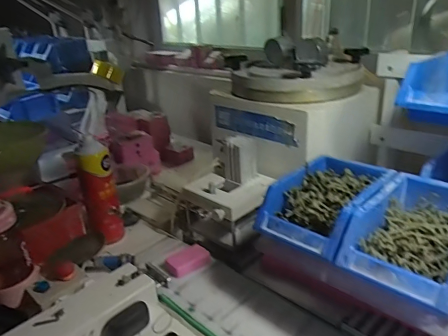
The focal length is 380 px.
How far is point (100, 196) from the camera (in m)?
0.695
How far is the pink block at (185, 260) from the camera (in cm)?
66.1
